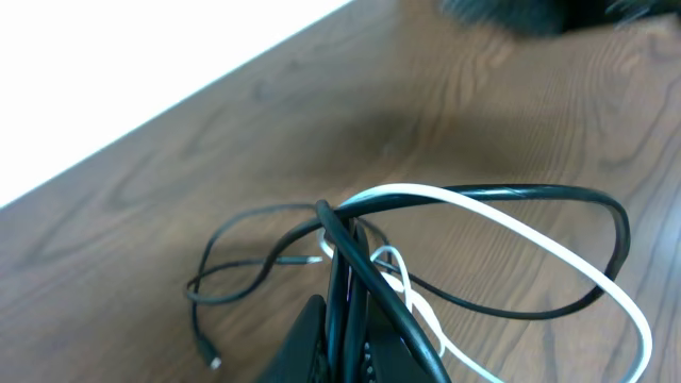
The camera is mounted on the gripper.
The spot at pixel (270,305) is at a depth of 31.4 cm.
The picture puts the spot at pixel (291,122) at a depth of 47.8 cm.
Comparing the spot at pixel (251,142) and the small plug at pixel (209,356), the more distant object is the spot at pixel (251,142).
